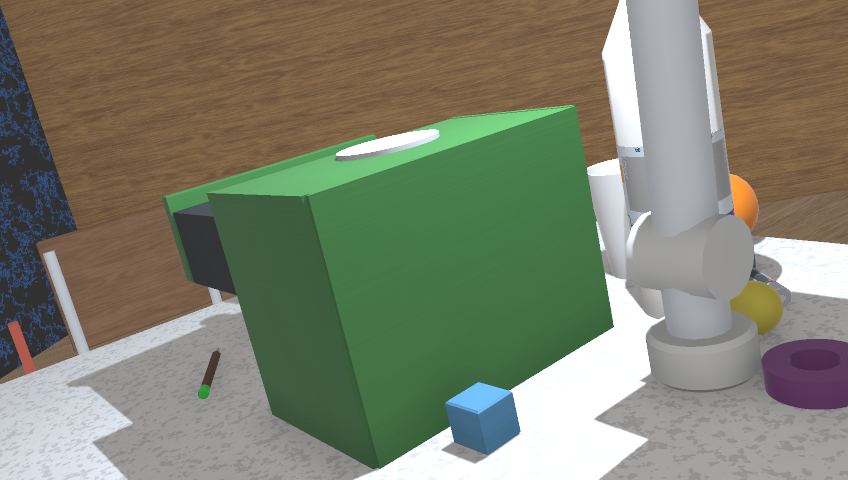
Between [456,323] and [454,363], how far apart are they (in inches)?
1.17

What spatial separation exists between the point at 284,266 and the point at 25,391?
0.503 meters

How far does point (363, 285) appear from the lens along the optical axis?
20.27 inches

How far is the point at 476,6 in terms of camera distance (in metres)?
3.808

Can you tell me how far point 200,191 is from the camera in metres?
0.742

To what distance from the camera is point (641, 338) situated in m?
0.642

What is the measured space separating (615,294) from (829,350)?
253 millimetres

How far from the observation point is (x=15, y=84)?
4.264 meters

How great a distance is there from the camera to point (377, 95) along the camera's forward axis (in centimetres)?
402.1

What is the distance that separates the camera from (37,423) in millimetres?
761

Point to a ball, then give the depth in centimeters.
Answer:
[759,305], 57.9 centimeters

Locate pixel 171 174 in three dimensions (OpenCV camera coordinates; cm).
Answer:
(-143.5, -37.2, 435.7)

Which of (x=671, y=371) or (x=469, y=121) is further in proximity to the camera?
(x=469, y=121)

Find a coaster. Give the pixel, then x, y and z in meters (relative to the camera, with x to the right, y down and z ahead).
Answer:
[387, 145], at (-0.029, -0.076, 0.619)

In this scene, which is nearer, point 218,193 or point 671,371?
point 671,371

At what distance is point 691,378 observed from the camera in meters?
0.532

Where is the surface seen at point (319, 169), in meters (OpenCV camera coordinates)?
(-0.082, -0.055, 0.600)

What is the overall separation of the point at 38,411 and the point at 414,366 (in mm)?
473

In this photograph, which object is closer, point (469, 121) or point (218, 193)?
point (218, 193)
